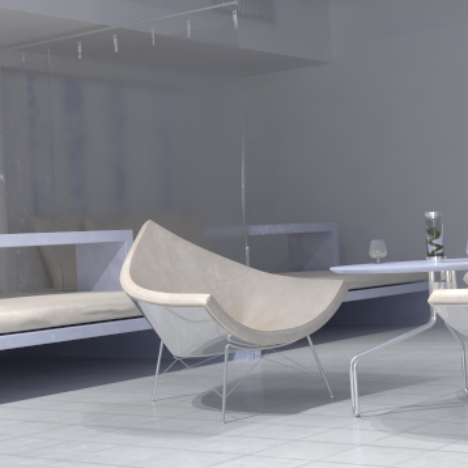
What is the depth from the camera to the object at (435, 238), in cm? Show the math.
Opposite edges: (433, 210), (436, 258)
Real size across the line of sight ≈ 17.7 cm
Size in pixels = √((436 − 433)² + (258 − 210)²) = 48 px
Focal length ≈ 1160 px
Depth = focal length × real size ÷ size in pixels = 1160 × 17.7 ÷ 48 = 427.8 cm
